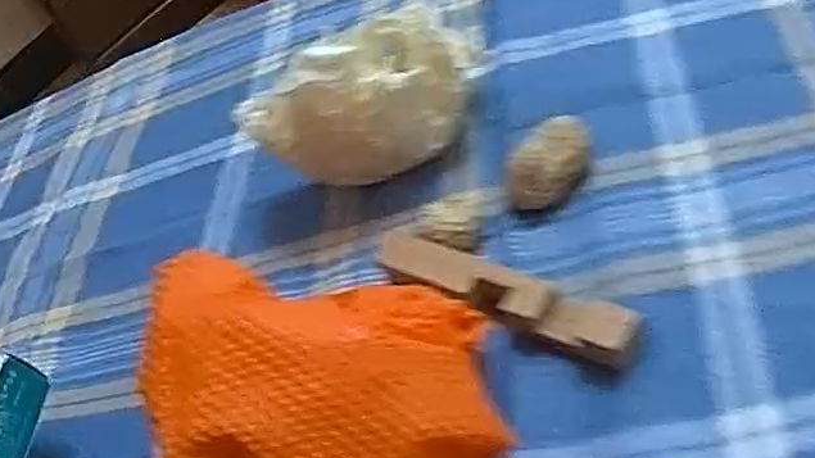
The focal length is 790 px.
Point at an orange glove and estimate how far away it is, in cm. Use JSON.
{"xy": [321, 395], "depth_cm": 15.9}
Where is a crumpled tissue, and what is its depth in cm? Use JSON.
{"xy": [366, 108], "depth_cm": 22.1}
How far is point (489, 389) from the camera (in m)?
0.189
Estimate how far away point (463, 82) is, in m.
0.234
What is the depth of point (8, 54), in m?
1.786
